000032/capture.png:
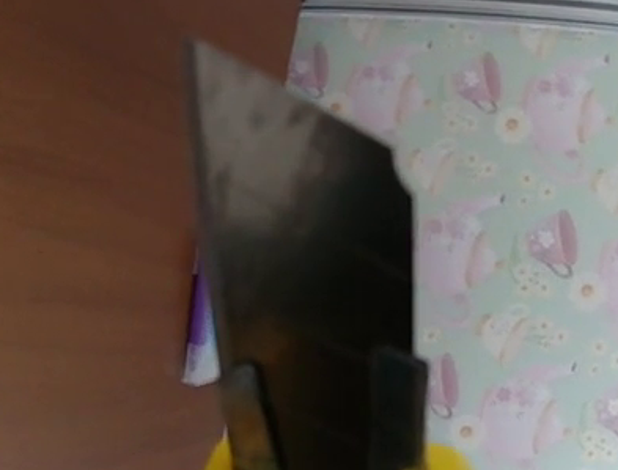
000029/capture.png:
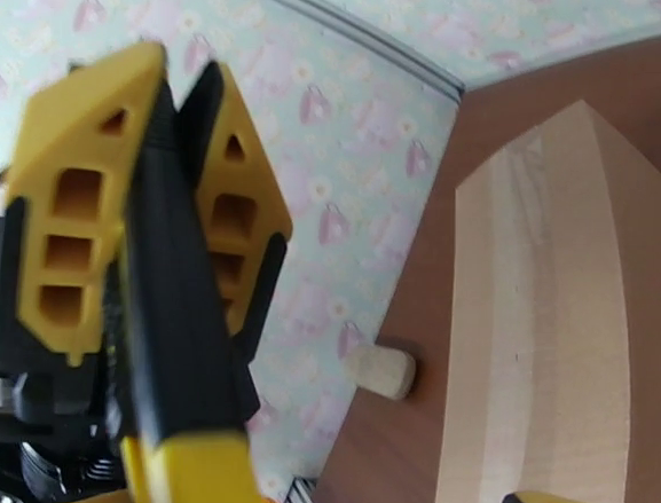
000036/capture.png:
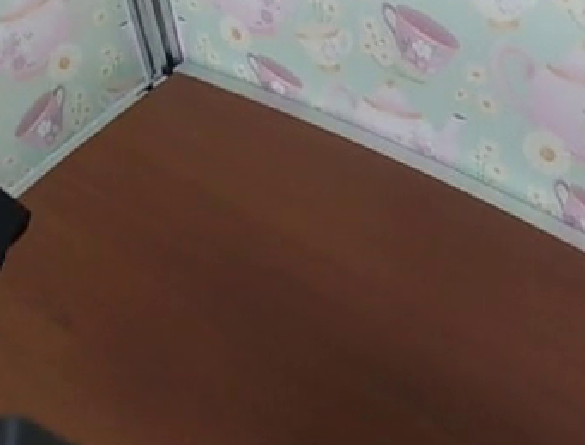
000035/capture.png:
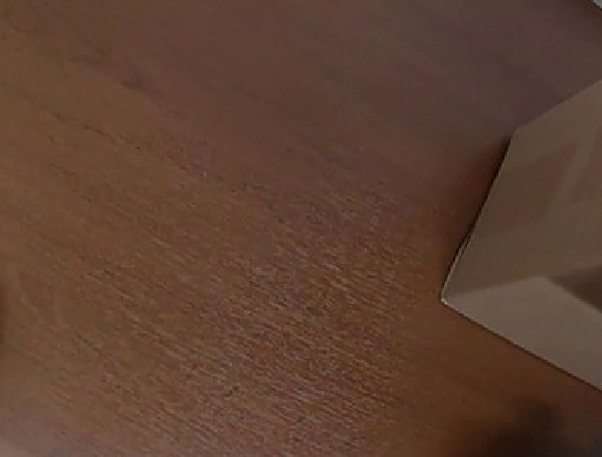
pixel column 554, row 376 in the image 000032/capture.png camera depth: 0.63 metres
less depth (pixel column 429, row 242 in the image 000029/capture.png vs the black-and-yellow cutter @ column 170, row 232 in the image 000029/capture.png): the black-and-yellow cutter @ column 170, row 232 in the image 000029/capture.png
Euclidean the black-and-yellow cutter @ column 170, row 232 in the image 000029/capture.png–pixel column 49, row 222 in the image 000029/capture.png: 0.03 metres
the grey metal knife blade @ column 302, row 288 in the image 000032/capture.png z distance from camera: 0.07 metres
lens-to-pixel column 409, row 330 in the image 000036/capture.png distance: 0.47 metres
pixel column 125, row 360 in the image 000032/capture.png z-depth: 0.49 metres
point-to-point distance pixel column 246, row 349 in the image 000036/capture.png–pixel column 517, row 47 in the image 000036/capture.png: 0.28 metres
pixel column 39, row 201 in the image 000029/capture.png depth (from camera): 0.08 metres
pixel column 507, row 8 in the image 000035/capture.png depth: 0.45 metres
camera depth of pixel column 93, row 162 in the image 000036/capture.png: 0.64 metres
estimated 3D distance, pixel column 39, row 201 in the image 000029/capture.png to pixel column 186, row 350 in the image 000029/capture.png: 0.04 metres
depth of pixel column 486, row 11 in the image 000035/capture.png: 0.45 metres
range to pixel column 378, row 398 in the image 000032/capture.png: 0.07 metres
